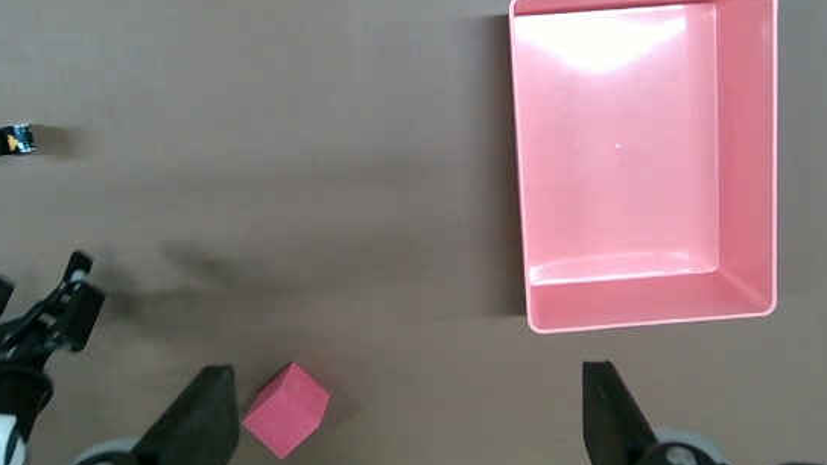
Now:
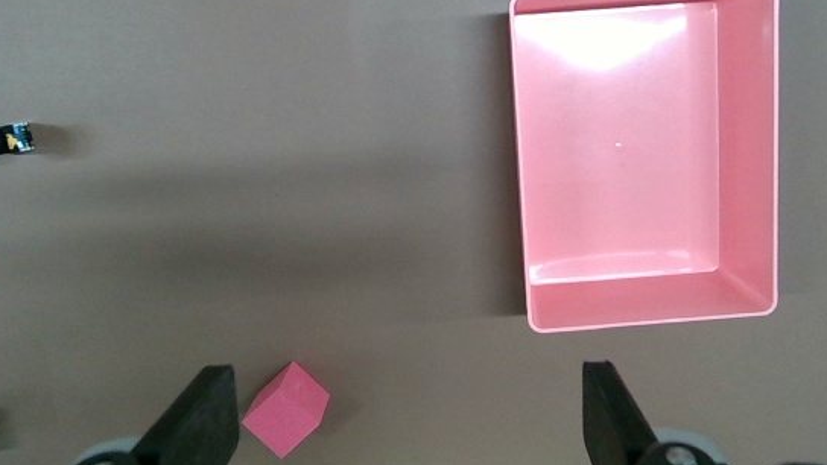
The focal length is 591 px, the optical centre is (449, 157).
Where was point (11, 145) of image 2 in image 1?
[12, 146]
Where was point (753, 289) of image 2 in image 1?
[752, 290]
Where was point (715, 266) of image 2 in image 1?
[714, 267]
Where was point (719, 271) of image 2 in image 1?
[719, 272]
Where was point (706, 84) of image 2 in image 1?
[705, 85]
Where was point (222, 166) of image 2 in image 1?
[223, 167]
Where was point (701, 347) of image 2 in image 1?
[701, 347]
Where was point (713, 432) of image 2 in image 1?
[713, 433]
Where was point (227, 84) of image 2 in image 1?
[227, 85]
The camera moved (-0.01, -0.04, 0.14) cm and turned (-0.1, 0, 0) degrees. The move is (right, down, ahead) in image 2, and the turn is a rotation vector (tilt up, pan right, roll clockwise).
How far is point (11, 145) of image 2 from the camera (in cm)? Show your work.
Same point in image 1: (12, 146)
Lens distortion: small
Corrected for the turn = (12, 146) rotated by (0.1, 0, 0) degrees = (12, 145)
Disparity in x = 12 - 11 = 1 px, too small to triangulate
Depth: about 60.3 cm
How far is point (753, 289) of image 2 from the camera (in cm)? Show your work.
Same point in image 1: (752, 290)
Lens distortion: small
Corrected for the turn = (752, 290) rotated by (0.1, 0, 0) degrees = (752, 289)
Disparity in x = 752 - 753 = -1 px, too small to triangulate
Depth: about 59.2 cm
